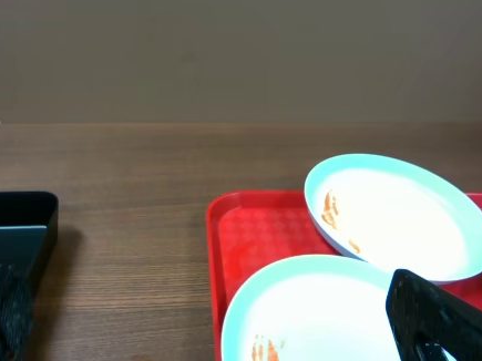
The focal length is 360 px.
Tell me how much farther the gripper must advance to line up with the dirty plate at x=393, y=216. Report lengths in cm. Just the number. Answer: 26.6
Where's the dirty plate at x=393, y=216 relative to the claw, left or right? Answer: right
